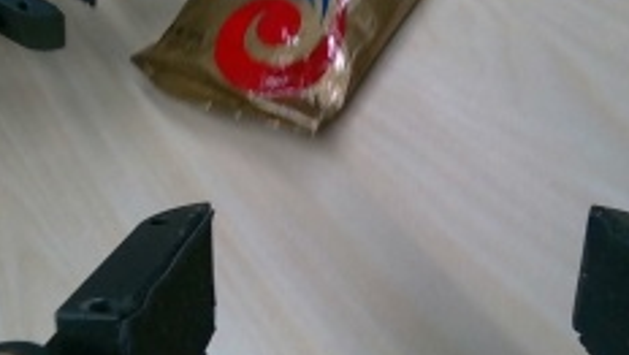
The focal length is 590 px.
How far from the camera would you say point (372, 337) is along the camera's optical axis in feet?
0.547

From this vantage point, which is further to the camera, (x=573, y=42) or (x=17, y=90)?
(x=17, y=90)

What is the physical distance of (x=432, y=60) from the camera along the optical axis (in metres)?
0.209

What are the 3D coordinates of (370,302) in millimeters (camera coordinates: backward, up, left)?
(-172, -37, -17)

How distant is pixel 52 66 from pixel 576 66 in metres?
0.227

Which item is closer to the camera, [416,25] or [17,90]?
[416,25]

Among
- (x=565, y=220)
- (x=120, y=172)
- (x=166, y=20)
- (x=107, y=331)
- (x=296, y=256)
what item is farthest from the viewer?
(x=166, y=20)

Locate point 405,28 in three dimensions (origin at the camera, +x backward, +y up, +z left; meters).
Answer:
(-0.221, 0.055, -0.034)

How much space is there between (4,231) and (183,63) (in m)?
0.099

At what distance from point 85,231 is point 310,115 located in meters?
0.096

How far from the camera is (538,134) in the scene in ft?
0.593

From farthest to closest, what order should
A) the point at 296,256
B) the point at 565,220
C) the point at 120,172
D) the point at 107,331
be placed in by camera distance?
1. the point at 120,172
2. the point at 296,256
3. the point at 565,220
4. the point at 107,331

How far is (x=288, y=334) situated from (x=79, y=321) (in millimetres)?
115

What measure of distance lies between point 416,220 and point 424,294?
0.078ft

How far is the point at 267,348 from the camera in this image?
0.576 feet

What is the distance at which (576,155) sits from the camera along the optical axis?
0.569ft

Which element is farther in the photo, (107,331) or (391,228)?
(391,228)

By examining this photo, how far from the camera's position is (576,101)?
18.2 centimetres

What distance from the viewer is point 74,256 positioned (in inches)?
8.62

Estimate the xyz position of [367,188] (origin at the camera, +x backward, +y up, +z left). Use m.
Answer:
(-0.192, -0.004, -0.017)

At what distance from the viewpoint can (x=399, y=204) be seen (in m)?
0.185

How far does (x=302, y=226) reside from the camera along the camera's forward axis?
0.632 feet

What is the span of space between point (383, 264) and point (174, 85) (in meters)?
0.110
